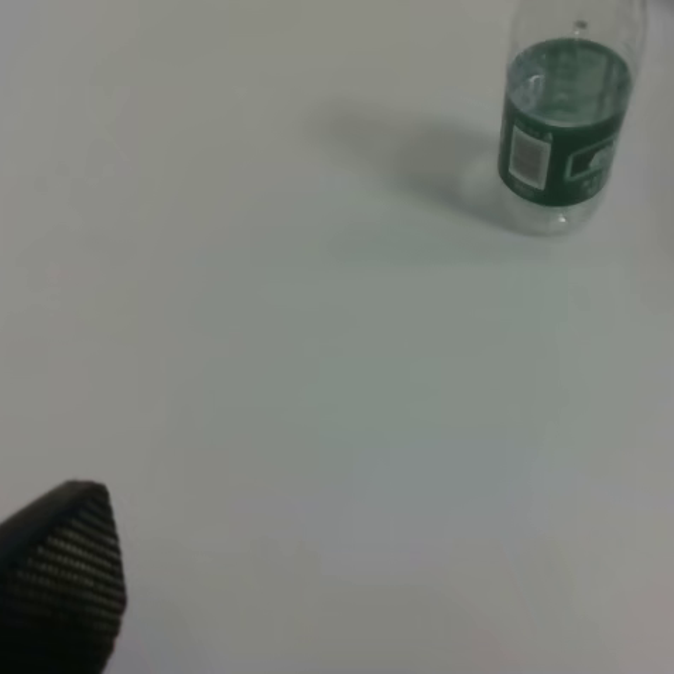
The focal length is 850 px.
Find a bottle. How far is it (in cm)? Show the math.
Location: (565, 130)
Endpoints: (504, 89), (620, 125)
Span in pixels = √((620 - 504)² + (125 - 89)²) = 121 px
Real span ≈ 5.5 cm
Depth = focal length · real span / span in pixels = 850 · 5.5 / 121 = 38.6 cm
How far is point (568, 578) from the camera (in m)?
0.332
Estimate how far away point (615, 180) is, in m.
0.463
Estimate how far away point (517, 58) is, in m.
0.377
